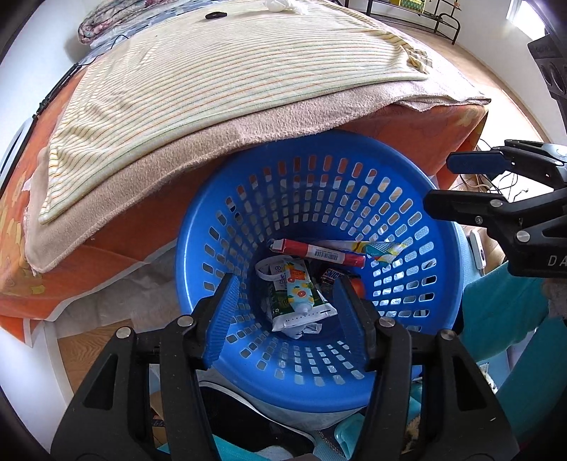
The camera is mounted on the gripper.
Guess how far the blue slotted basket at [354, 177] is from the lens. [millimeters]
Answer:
Depth: 244 millimeters.
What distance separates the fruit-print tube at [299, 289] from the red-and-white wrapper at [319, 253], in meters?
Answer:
Approximately 0.059 meters.
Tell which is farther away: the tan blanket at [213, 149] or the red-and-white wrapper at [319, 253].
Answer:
The red-and-white wrapper lies farther out.
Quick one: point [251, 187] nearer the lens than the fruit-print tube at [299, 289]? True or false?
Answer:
true
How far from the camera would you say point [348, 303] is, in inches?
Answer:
About 3.5 inches from the camera.
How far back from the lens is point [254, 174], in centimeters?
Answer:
Approximately 21.8 centimeters.
